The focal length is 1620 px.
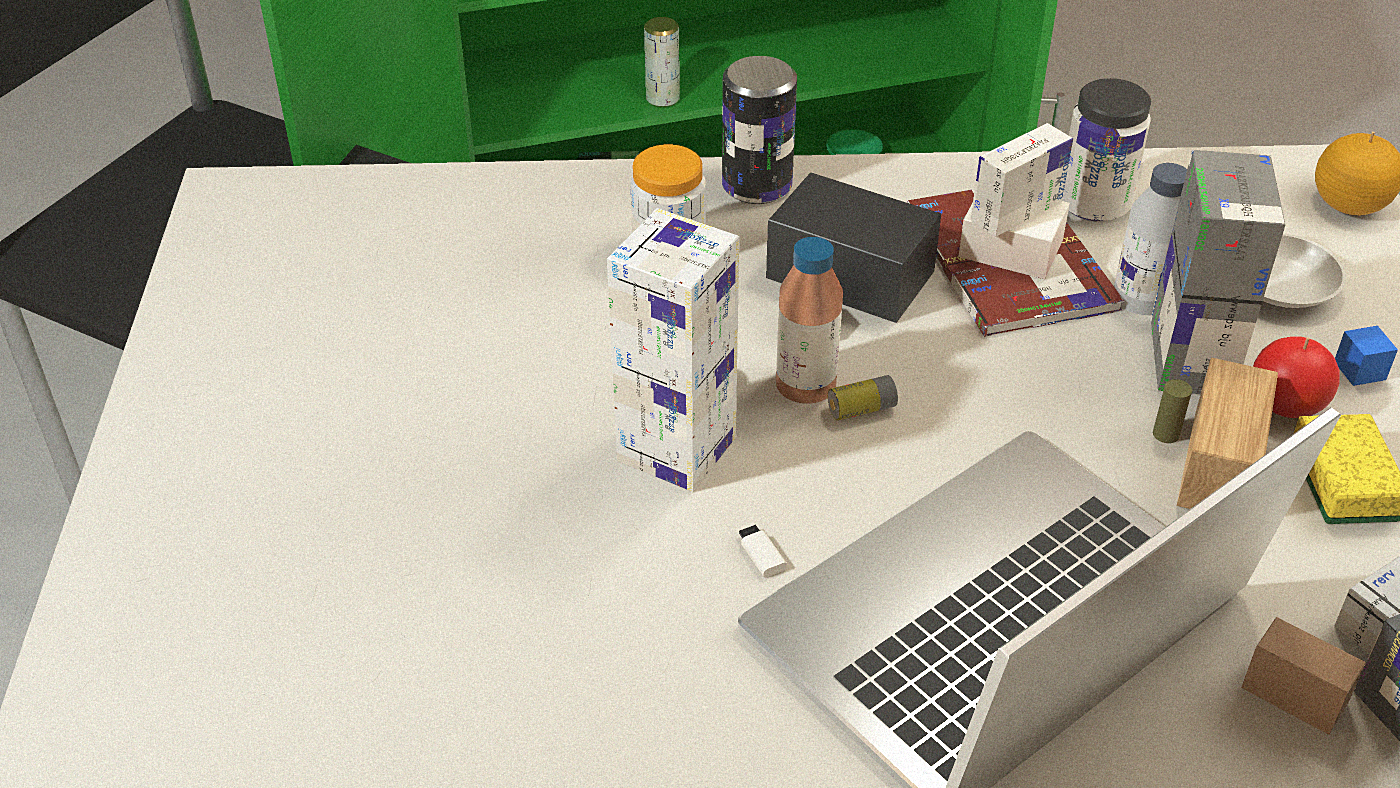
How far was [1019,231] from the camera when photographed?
1384 millimetres

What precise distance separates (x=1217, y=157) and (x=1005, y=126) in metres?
1.223

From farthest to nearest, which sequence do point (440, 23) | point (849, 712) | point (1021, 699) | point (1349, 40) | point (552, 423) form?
point (1349, 40), point (440, 23), point (552, 423), point (849, 712), point (1021, 699)

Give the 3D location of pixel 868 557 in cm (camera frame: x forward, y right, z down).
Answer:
(116.8, 12.1, 11.8)

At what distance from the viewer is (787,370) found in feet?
4.230

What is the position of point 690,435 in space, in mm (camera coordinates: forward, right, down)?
(1192, -7, 30)

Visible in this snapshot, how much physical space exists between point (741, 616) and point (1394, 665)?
42.7cm

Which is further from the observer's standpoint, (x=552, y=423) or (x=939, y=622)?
(x=552, y=423)

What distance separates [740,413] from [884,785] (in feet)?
1.173

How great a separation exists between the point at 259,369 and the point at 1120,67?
7.275ft

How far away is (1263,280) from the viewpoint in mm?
1227

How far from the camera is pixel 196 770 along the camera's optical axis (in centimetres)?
105.1

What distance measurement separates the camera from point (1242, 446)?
3.881ft

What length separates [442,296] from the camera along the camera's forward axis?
140.5cm

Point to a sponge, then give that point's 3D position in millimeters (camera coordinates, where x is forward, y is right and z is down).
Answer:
(1355, 473), at (1204, 486, 59)

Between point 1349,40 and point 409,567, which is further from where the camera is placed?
point 1349,40

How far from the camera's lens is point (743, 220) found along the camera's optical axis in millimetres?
1485

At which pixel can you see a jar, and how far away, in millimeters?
(1106, 148), 1423 millimeters

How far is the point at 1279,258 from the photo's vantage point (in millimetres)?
1432
